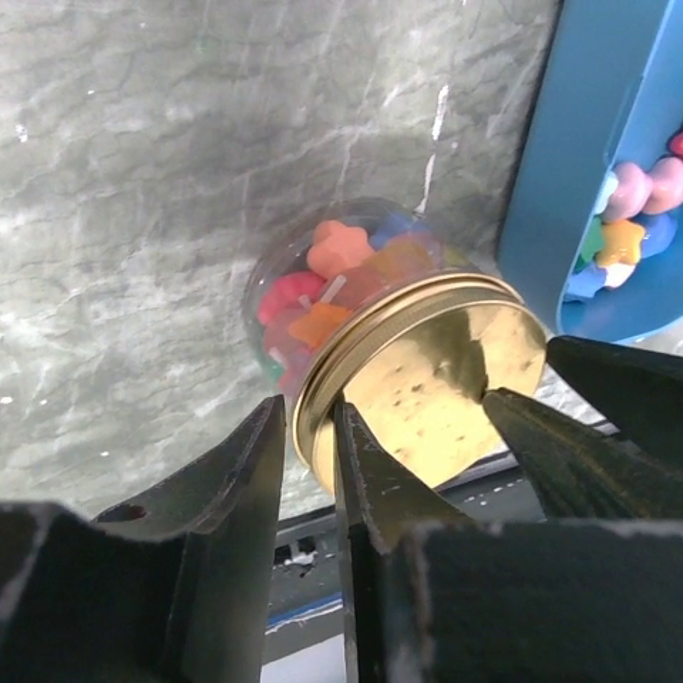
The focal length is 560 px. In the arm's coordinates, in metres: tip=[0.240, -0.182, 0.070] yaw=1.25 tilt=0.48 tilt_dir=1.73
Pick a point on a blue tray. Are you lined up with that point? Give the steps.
Blue tray: at (631, 60)
Spot straight below the gripper: (287, 377)
Gap right in the picture ≈ 0.107 m
Gap up in the picture ≈ 0.075 m
Picture right, in the arm's axes = (cos(yaw), sin(yaw)) = (cos(1.25), sin(1.25)) = (0.315, 0.949)
Picture up, in the arm's axes = (-sin(yaw), cos(yaw)) = (-0.949, 0.315)
Move = gap right * picture right + gap up * picture up = 0.107 * (0.315, 0.949) + 0.075 * (-0.949, 0.315) = (-0.037, 0.125) m
New position = tip + move = (0.240, -0.182) + (-0.037, 0.125) = (0.203, -0.057) m
Distance to move = sqrt((-0.037)^2 + 0.125^2) = 0.130 m
Lined up (within 0.02 m)? 0.130 >= 0.02, so no
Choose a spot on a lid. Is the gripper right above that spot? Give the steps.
Lid: at (414, 362)
Spot straight below the gripper: (287, 377)
Gap right in the picture ≈ 0.031 m
Gap up in the picture ≈ 0.009 m
Picture right, in the arm's axes = (cos(yaw), sin(yaw)) = (cos(1.25), sin(1.25)) = (0.315, 0.949)
Picture up, in the arm's axes = (-sin(yaw), cos(yaw)) = (-0.949, 0.315)
Move = gap right * picture right + gap up * picture up = 0.031 * (0.315, 0.949) + 0.009 * (-0.949, 0.315) = (0.001, 0.032) m
New position = tip + move = (0.240, -0.182) + (0.001, 0.032) = (0.241, -0.150) m
Distance to move = sqrt(0.001^2 + 0.032^2) = 0.032 m
Lined up (within 0.02 m)? 0.032 >= 0.02, so no
